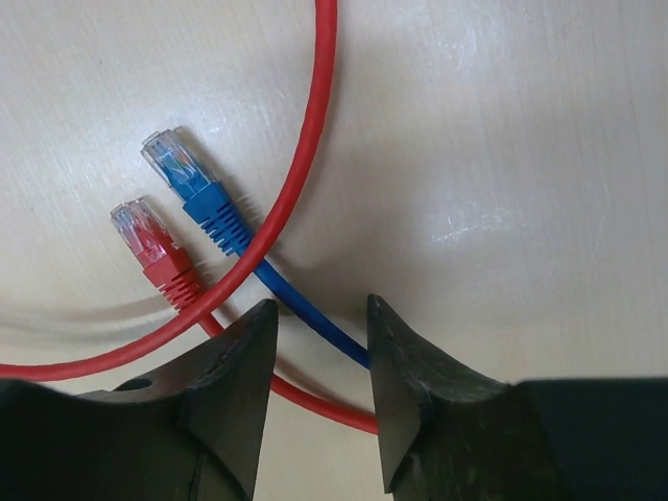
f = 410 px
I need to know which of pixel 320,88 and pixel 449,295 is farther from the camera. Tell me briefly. Probably pixel 449,295.
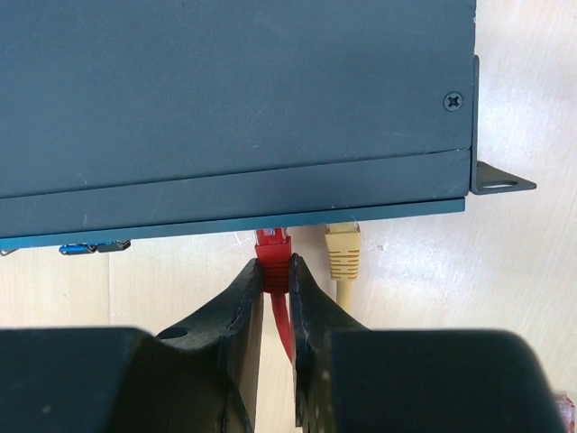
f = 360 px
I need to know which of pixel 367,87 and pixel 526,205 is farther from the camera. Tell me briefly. Probably pixel 526,205.
